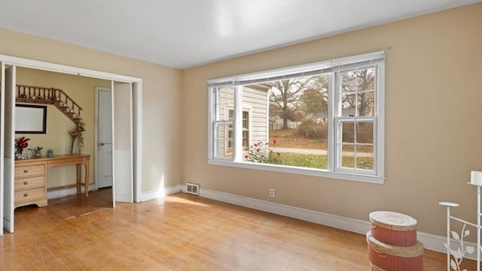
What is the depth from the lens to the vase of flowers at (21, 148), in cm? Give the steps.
Edge pixels: (24, 136), (17, 156)
Real size across the view ≈ 36.7 cm
Size in pixels = √((24 − 17)² + (156 − 136)²) = 21 px
Focal length ≈ 260 px
Depth = focal length × real size / size in pixels = 260 × 36.7 / 21 = 454.4 cm
